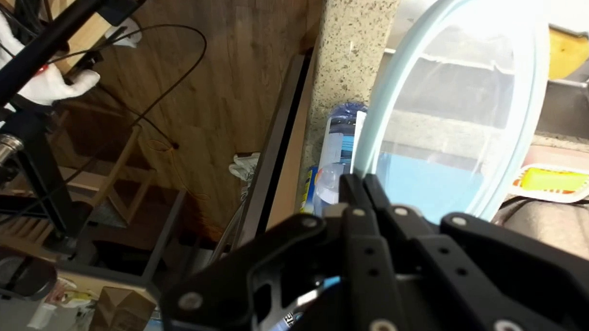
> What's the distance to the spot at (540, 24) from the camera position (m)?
The depth is 0.186 m.
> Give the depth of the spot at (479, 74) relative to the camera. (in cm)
Close to 19.2 cm.
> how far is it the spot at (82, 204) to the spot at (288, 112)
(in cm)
Best guess: 82.6 cm.
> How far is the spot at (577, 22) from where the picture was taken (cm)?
Maybe 55.9 cm.
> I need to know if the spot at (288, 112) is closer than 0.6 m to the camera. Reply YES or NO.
NO
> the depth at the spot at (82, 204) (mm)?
It's 502 mm away.
